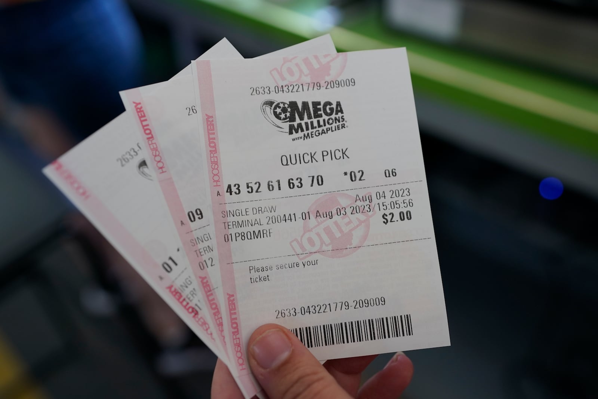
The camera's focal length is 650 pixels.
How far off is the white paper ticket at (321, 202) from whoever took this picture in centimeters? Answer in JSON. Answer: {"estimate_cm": 25.0}
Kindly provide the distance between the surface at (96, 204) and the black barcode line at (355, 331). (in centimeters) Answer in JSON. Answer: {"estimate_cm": 11.1}
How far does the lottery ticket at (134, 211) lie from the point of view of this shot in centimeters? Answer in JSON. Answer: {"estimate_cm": 25.2}
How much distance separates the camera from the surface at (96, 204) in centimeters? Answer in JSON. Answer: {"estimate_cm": 25.0}
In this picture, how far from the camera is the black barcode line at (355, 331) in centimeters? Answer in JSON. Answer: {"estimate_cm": 25.2}
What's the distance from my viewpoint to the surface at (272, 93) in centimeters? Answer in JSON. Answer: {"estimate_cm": 24.9}
